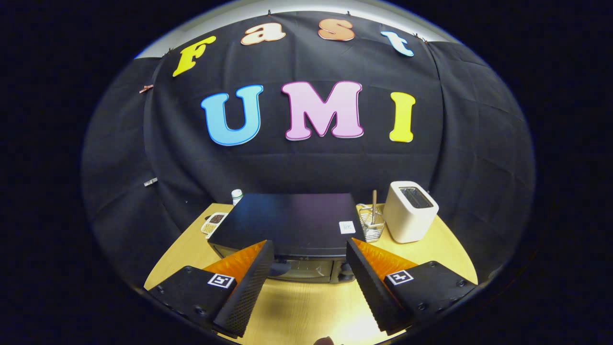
* **Euclidean distance the toaster oven @ <287, 222> to the spot at pixel <327, 131> (centimeters):** 54.8
* **the spot at pixel <346, 170> rearward offset from the spot at pixel <430, 256> (centimeters):** 48.1
* **greater camera distance (the spot at pixel <327, 131>, the toaster oven @ <287, 222>):** spot at pixel <327, 131>
